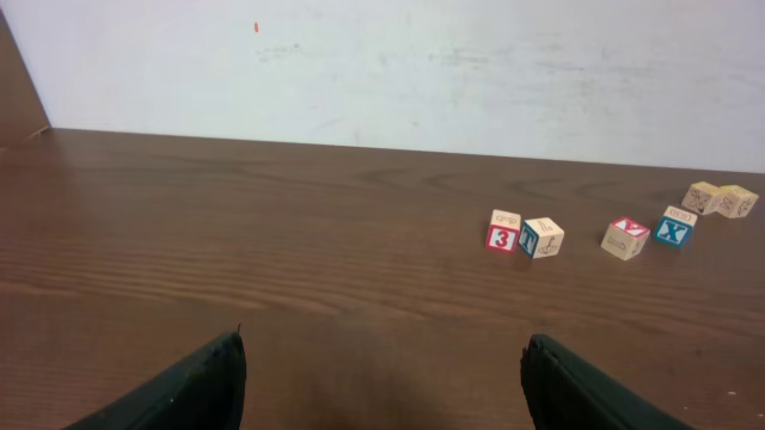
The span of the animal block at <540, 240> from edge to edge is 4.1 cm.
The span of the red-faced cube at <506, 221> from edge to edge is 2.8 cm.
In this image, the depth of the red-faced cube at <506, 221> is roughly 39.8 cm.
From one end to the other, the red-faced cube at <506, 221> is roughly 4.0 cm.
